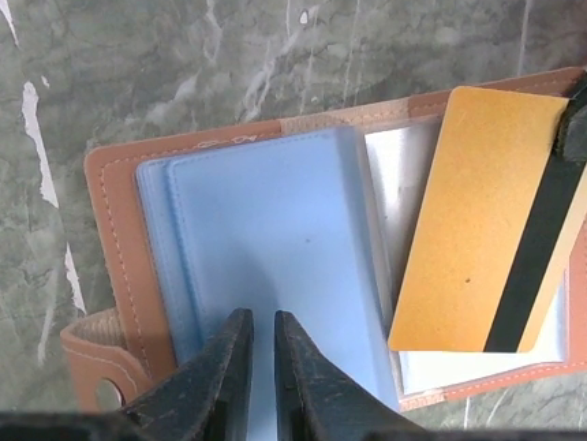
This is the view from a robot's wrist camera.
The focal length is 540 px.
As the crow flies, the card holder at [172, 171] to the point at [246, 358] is 0.052 meters.
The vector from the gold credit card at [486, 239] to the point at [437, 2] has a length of 0.090 meters.
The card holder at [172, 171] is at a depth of 0.140 meters.
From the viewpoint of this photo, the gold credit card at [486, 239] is 0.166 meters away.
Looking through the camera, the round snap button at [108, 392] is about 0.136 meters away.
